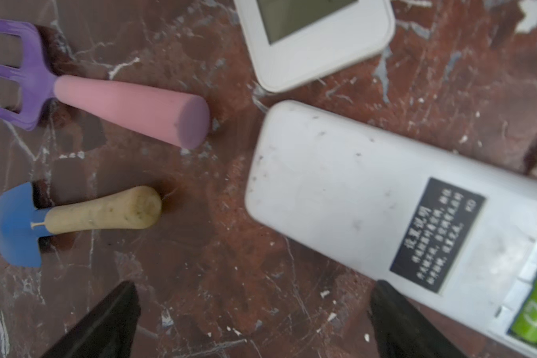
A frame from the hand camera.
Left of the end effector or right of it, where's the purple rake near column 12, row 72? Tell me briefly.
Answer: Left!
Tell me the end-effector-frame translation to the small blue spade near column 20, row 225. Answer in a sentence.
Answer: Move the gripper 7.2 inches left, 2.4 inches down and 4.0 inches forward.
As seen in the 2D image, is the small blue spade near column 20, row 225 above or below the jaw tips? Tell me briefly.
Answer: In the 2D image, the small blue spade near column 20, row 225 is above the jaw tips.
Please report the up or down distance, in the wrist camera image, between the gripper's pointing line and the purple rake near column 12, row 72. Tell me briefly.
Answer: Offset is 1.7 inches up.
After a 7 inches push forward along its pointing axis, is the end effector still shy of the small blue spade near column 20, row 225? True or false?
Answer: false
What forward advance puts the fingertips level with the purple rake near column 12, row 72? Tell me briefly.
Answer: Still 5.5 inches.
